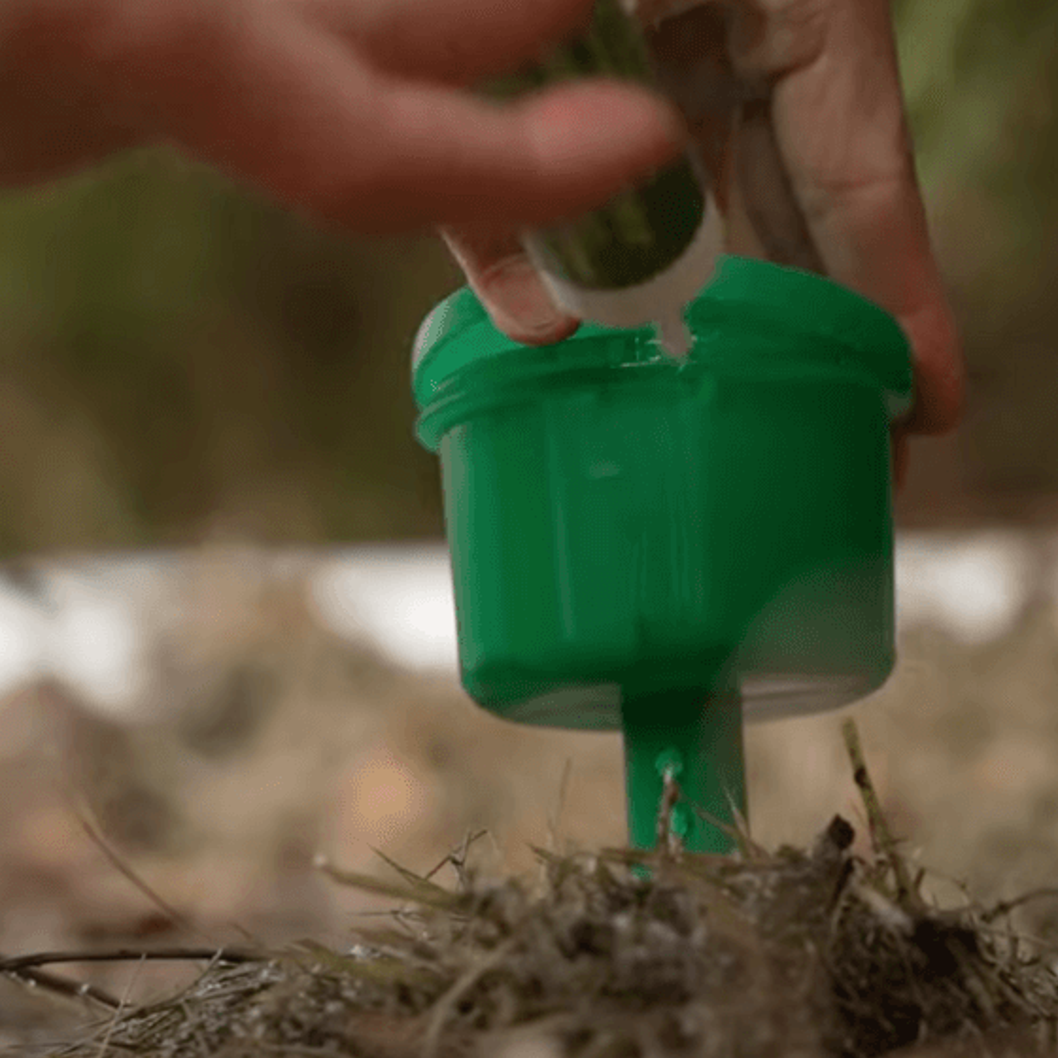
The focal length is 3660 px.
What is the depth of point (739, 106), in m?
0.588
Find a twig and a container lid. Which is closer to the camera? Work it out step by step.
Twig: at (879, 820), depth ≈ 47.0 cm
Container lid: at (716, 325), depth ≈ 51.9 cm
Comparison: 47.0 < 51.9
Closer to the camera: twig
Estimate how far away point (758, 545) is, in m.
0.521
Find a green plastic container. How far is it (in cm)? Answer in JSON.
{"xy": [675, 526], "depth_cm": 51.9}
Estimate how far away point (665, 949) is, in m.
0.422
